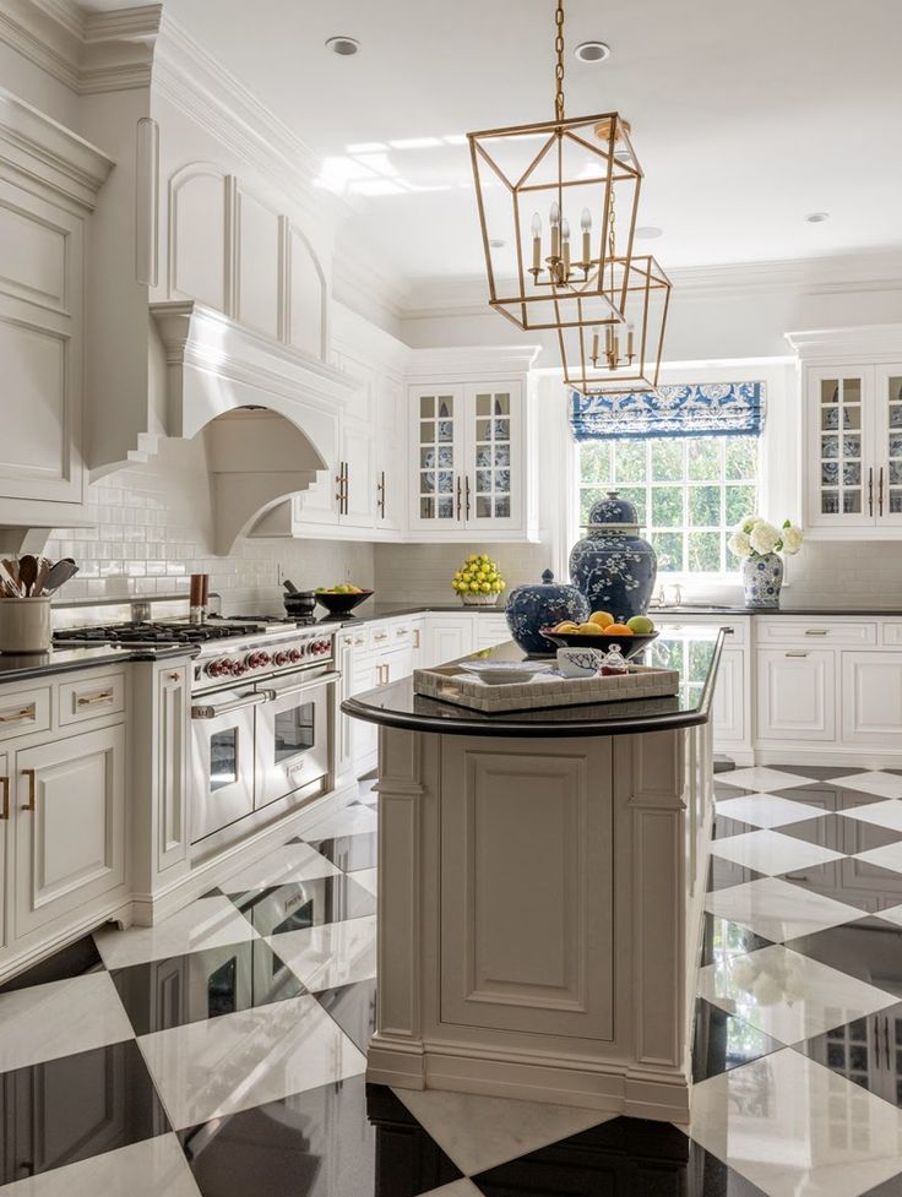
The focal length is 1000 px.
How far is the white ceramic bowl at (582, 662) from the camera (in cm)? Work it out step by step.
Opposite edges: (556, 662), (601, 662)
True size ≈ 10.4 cm
Apparent size = 601 − 556 = 45 px
Distance from the camera = focal length × true size ÷ apparent size = 1000 × 10.4 ÷ 45 = 231.1 cm
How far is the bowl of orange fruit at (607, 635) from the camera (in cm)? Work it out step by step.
Opposite edges: (545, 628), (654, 639)
True size ≈ 29.9 cm
Apparent size = √((654 − 545)² + (639 − 628)²) = 110 px
Distance from the camera = focal length × true size ÷ apparent size = 1000 × 29.9 ÷ 110 = 271.8 cm
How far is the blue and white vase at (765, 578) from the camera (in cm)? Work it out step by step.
Opposite edges: (769, 553), (769, 610)
True size ≈ 35.1 cm
Apparent size = 610 − 553 = 57 px
Distance from the camera = focal length × true size ÷ apparent size = 1000 × 35.1 ÷ 57 = 615.8 cm
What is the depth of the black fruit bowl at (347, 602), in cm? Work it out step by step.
Opposite edges: (315, 597), (372, 596)
True size ≈ 30.2 cm
Apparent size = √((372 − 315)² + (597 − 596)²) = 57 px
Distance from the camera = focal length × true size ÷ apparent size = 1000 × 30.2 ÷ 57 = 529.8 cm
